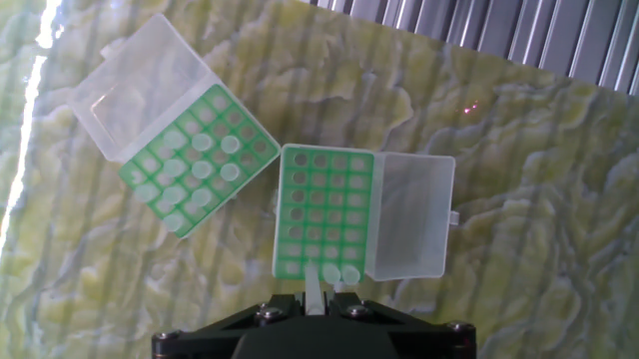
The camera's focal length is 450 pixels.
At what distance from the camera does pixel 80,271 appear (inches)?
21.5 inches.

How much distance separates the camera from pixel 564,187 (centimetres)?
56.2 centimetres.

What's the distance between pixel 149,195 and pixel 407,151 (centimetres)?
30.3 centimetres.

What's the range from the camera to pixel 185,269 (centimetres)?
55.1 centimetres.

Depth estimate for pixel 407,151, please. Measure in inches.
21.8 inches.

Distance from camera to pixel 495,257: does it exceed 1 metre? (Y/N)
N.

